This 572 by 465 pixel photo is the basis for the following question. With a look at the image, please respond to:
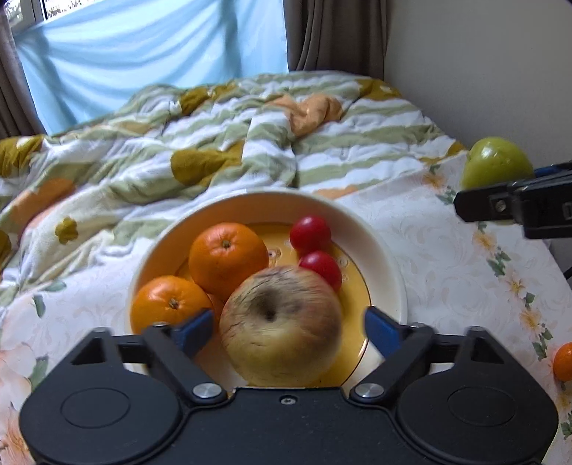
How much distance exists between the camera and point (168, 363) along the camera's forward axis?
69mm

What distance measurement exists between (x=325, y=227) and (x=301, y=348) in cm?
11.3

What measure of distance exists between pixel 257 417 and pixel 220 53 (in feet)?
4.569

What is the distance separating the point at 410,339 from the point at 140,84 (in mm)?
1418

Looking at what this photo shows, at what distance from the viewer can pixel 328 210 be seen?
0.722 ft

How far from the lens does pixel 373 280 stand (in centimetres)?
19.3

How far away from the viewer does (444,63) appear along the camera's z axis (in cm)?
70.7

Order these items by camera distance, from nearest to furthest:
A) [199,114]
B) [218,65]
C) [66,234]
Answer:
[66,234] < [199,114] < [218,65]

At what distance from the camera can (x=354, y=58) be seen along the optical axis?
1.092 metres

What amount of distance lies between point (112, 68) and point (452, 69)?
4.614 feet

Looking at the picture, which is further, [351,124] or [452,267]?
[351,124]

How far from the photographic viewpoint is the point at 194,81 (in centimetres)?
112.8

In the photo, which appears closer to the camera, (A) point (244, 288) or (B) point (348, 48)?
(A) point (244, 288)

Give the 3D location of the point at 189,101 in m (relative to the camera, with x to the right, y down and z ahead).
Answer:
(-0.335, -0.459, 0.843)

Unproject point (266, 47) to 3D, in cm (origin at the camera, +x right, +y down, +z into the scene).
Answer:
(-9.6, -90.8, 112.6)

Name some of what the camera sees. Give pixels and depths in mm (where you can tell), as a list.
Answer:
- cream bowl (384,249): 191 mm
- brownish apple (281,325): 125 mm
- small orange fruit (567,361)
- floral tablecloth (454,268): 214 mm

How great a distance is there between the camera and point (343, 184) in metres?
0.513

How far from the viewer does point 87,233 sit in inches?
19.44
